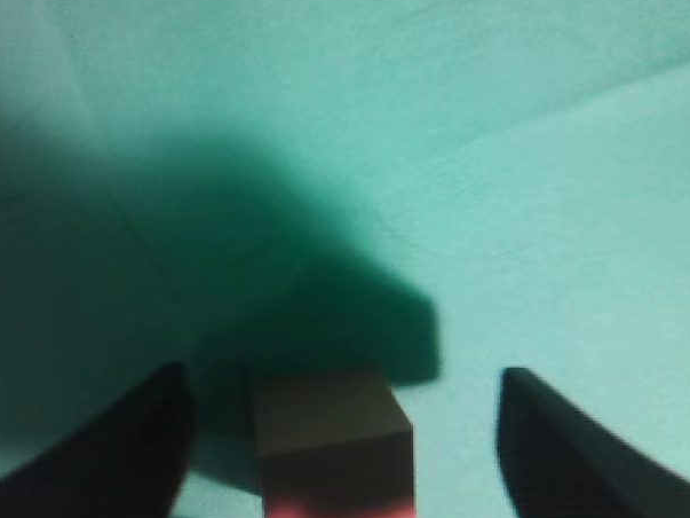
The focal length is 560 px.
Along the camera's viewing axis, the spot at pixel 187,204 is 4.8 inches out.
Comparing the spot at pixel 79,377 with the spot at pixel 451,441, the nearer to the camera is the spot at pixel 79,377.
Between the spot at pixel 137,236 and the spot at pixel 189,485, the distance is 2.4 inches.
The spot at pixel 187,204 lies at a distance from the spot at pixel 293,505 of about 2.5 inches.
